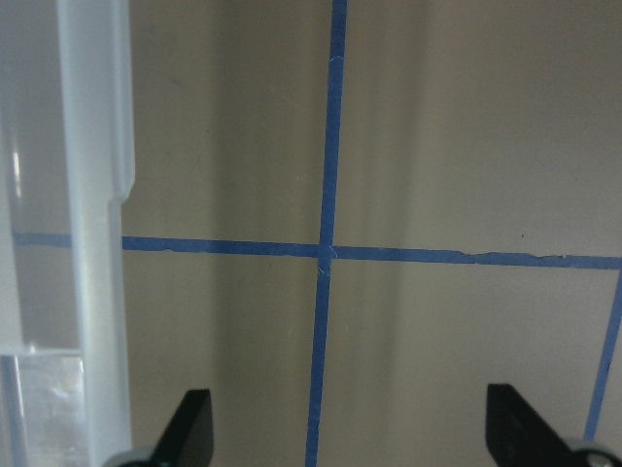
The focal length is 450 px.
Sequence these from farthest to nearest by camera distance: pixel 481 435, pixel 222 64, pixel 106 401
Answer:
pixel 481 435, pixel 222 64, pixel 106 401

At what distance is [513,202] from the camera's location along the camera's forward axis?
339 mm

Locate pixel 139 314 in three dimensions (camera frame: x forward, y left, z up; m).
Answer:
(0.341, 0.131, -0.061)

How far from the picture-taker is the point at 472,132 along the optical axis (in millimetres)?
325

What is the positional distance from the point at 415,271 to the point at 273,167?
133mm

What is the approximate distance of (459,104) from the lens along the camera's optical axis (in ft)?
1.050

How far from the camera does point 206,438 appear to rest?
0.451 ft

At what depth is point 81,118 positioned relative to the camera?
0.384ft

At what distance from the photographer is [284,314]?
34.8cm

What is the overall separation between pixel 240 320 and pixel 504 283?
0.681 ft

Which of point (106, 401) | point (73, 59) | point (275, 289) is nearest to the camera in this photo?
point (73, 59)

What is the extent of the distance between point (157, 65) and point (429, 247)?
0.759ft

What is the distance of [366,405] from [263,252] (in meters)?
0.154

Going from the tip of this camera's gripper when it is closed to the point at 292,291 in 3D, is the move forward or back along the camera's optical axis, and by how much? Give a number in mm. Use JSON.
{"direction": "forward", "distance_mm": 184}

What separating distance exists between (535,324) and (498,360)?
0.041 meters

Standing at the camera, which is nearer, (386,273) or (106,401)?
(106,401)

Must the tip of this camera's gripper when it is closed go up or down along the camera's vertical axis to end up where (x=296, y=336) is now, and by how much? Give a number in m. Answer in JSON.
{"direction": "down", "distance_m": 0.022}

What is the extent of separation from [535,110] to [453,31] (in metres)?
0.083

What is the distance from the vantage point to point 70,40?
0.371 feet

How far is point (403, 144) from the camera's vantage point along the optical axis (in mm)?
324

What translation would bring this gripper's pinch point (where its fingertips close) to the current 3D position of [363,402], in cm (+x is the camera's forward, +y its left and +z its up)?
(21.0, -3.0, -8.0)

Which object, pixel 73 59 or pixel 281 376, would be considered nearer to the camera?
pixel 73 59

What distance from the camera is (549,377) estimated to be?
1.230ft

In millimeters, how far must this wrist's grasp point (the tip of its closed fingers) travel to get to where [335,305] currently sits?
189

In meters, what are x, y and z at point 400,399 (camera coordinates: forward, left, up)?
(0.371, -0.072, -0.136)

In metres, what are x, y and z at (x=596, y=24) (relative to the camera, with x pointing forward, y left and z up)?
(0.313, -0.198, 0.146)

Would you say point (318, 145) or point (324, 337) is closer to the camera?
point (318, 145)
